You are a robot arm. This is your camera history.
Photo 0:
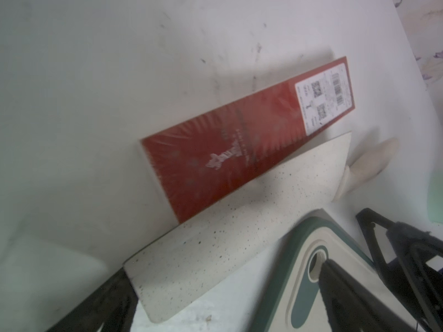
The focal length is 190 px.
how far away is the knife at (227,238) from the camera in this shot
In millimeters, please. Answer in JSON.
{"value_mm": 117}

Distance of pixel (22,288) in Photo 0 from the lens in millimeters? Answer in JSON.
{"value_mm": 85}

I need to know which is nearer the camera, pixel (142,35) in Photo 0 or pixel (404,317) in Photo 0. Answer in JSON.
{"value": "pixel (142,35) in Photo 0"}

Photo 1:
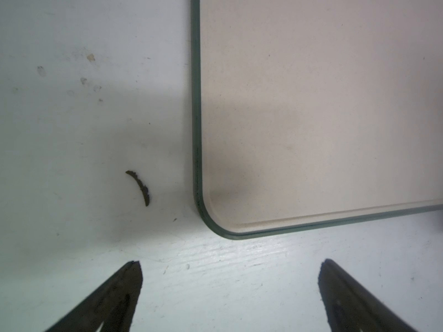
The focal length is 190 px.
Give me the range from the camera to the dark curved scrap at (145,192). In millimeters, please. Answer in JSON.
{"value_mm": 133}

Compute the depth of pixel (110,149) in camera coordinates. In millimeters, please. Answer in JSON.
{"value_mm": 129}

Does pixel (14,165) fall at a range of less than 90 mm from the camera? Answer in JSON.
{"value": false}

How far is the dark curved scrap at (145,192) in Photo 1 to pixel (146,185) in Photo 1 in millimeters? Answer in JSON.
{"value_mm": 5}

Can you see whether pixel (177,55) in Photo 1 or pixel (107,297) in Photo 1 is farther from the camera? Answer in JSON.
{"value": "pixel (177,55) in Photo 1"}

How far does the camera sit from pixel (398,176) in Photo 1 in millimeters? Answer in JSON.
{"value_mm": 188}

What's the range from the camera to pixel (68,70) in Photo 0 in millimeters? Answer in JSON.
{"value_mm": 89}

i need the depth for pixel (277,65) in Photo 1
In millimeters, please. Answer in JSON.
{"value_mm": 151}

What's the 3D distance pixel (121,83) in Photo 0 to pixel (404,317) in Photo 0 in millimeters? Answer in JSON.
{"value_mm": 462}

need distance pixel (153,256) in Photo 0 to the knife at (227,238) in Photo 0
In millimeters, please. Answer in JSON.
{"value_mm": 42}

